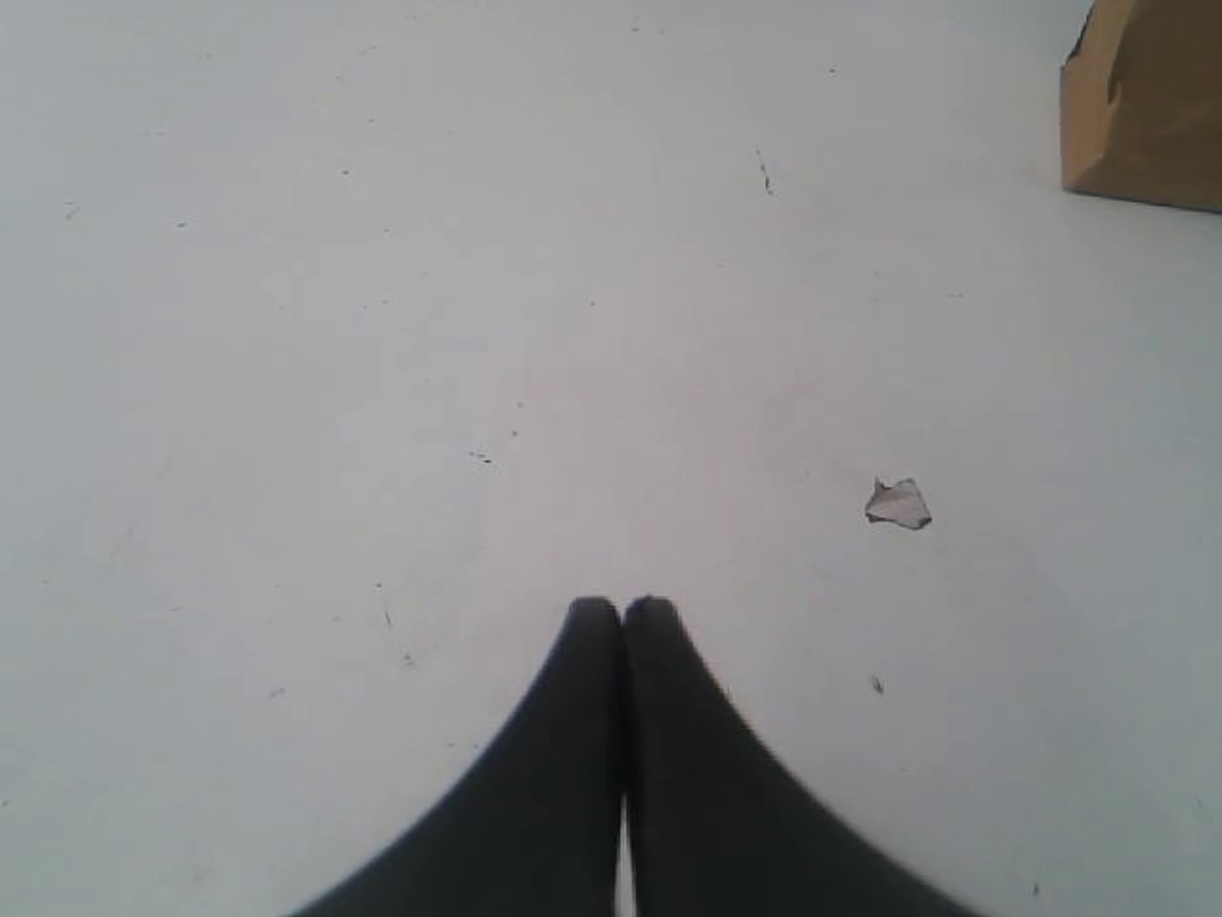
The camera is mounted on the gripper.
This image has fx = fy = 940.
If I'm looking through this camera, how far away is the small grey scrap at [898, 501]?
It's 31.4cm away.
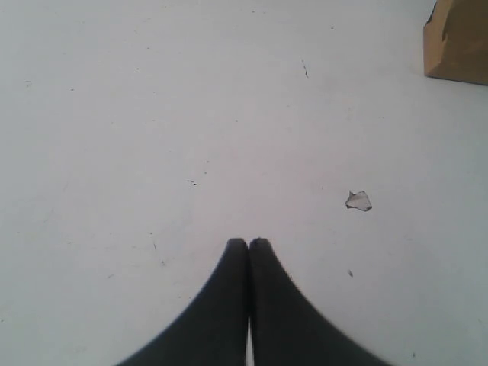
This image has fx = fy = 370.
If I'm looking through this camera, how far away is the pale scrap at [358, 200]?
It's 31.4cm away.
